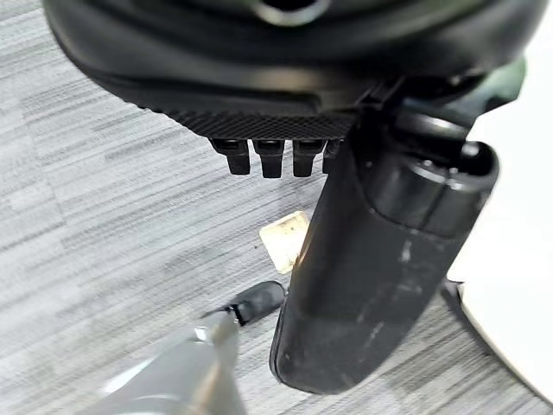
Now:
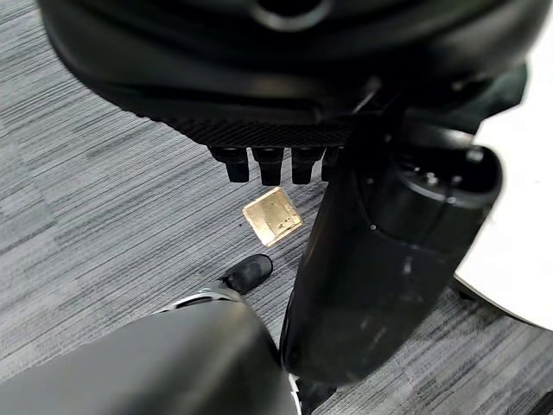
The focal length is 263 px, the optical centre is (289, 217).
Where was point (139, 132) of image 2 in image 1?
[162, 138]
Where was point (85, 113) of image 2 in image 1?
[108, 112]
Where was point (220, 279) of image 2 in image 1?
[229, 305]
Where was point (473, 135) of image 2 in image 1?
on the gripper
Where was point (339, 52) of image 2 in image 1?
on the gripper
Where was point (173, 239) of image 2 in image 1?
[184, 254]
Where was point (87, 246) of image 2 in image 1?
[94, 253]
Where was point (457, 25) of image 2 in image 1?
on the gripper
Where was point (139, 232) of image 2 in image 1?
[149, 243]
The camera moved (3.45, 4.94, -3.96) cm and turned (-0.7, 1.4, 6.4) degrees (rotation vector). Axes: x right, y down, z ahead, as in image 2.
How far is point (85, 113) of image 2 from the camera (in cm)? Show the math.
Same point in image 1: (108, 112)
Lens distortion: small
With the camera's turn undone = (108, 112) rotated by (0.7, -1.4, -6.4) degrees = (86, 128)
Disparity in y = 128 − 113 = 15 px
Pixels from centre = 128 − 217 = -89 px
Depth = (focal length × move down − pixels from centre × move ahead) ÷ disparity = (263 × 4.94 − (-89) × (-3.96)) ÷ 15 = (1299.22 − 352.44) ÷ 15 = 946.78 ÷ 15 = 63.1 cm
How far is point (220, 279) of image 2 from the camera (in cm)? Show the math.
Same point in image 1: (229, 305)
Lens distortion: small
With the camera's turn undone = (229, 305) rotated by (0.7, -1.4, -6.4) degrees = (233, 308)
Disparity in y = 308 − 279 = 29 px
Pixels from centre = 308 − 217 = 91 px
Depth = (focal length × move down − pixels from centre × move ahead) ÷ disparity = (263 × 4.94 − 91 × (-3.96)) ÷ 29 = (1299.22 − (-360.36)) ÷ 29 = 1659.58 ÷ 29 = 57.2 cm
